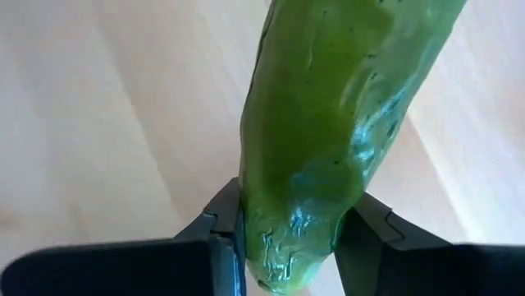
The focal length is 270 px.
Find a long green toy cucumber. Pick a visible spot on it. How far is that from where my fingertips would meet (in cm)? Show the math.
Where the fingertips would meet: pixel (287, 193), depth ≈ 10.9 cm
Long green toy cucumber: pixel (329, 115), depth ≈ 6.0 cm
Ahead = object depth - fingertip depth = 6.0 - 10.9 = -4.9 cm
Right of the fingertips ≈ 0.5 cm
Down from the fingertips ≈ -2.6 cm
Distance = √(ahead² + right² + down²) = √((-4.9)² + 0.5² + (-2.6)²) = 5.6 cm
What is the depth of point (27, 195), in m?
0.138
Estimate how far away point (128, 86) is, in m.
0.146
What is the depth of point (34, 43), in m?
0.148
